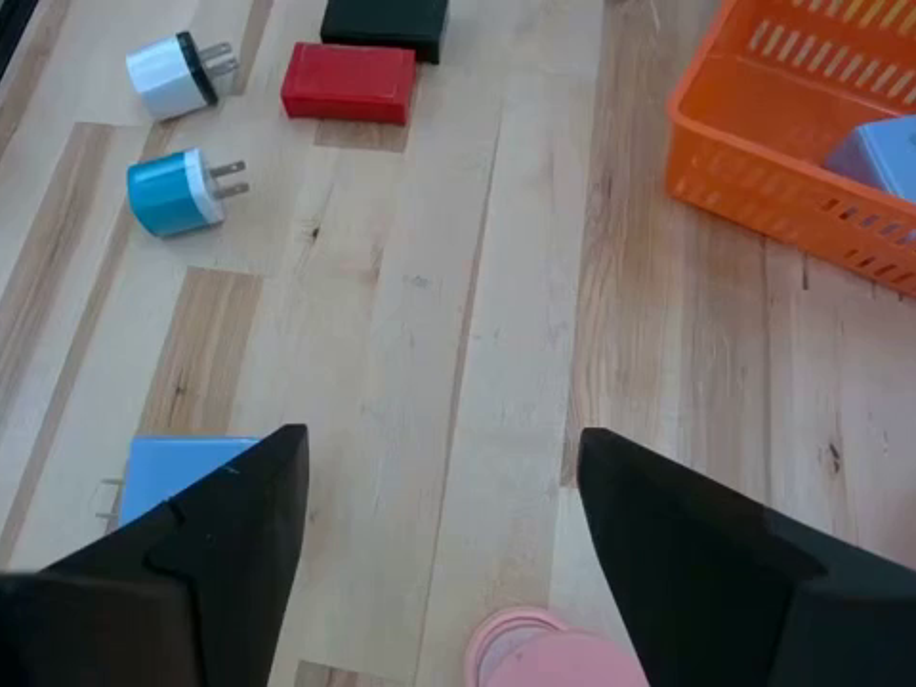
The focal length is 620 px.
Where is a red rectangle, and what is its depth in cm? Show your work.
Pixel: (350, 83)
Endpoints: (284, 78), (412, 87)
Size in pixels = sqrt((412 - 284)^2 + (87 - 78)^2) = 128 px
Actual size: about 6.3 cm
Distance from the camera = focal length * actual size / size in pixels = 620 * 6.3 / 128 = 30.5 cm
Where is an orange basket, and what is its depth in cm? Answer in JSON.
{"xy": [811, 67], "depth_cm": 28.8}
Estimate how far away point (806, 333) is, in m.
0.255
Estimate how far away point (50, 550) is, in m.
0.252
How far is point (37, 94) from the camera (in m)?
0.337
